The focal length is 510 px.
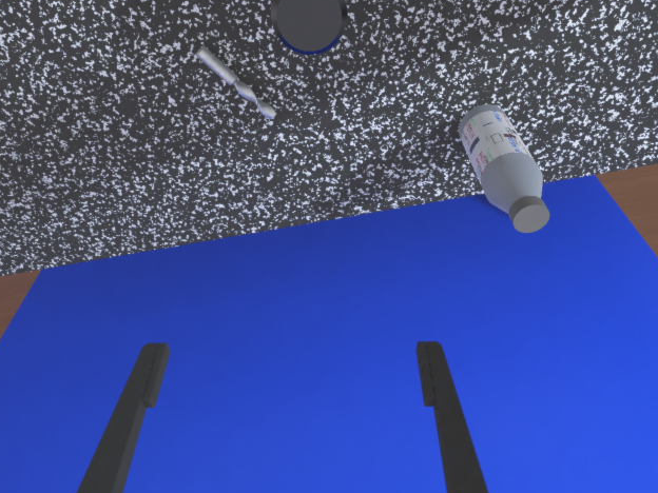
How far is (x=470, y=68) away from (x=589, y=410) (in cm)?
43.6

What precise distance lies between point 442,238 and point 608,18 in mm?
478

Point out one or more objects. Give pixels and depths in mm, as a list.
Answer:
- bottle [504,166]: 453 mm

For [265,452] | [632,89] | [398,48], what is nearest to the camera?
[398,48]

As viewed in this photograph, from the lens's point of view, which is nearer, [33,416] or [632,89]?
[632,89]

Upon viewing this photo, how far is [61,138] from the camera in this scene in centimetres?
55.3

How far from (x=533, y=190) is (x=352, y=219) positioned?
1.904 ft

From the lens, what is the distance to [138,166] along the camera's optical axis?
1.898 feet

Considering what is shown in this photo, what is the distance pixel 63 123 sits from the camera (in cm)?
54.2

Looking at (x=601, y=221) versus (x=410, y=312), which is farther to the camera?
(x=601, y=221)

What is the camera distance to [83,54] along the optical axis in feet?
1.622

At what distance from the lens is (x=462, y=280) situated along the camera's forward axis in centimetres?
82.7

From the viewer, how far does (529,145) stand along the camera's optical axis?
57.1cm

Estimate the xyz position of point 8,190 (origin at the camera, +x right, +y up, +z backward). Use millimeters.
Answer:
(-374, 66, -595)

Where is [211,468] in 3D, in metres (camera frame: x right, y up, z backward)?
(-0.154, -0.292, -0.670)

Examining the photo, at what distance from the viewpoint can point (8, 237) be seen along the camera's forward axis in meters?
0.642

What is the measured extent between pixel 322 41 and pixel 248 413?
53.6cm

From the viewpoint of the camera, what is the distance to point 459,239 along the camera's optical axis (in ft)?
2.955
